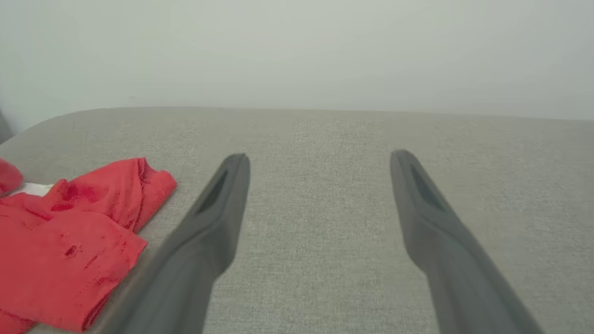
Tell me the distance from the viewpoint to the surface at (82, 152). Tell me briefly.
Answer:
The camera is 391 mm from the surface at (82, 152).
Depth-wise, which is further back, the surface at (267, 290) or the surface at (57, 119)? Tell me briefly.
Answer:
My answer is the surface at (57, 119).
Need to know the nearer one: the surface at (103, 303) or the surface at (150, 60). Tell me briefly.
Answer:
The surface at (103, 303) is closer.
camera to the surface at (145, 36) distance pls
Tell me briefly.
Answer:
The depth is 624 mm.
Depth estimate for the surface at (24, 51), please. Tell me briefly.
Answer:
It's roughly 664 mm from the lens.
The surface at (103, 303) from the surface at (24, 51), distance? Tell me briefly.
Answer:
About 643 mm, straight-line.
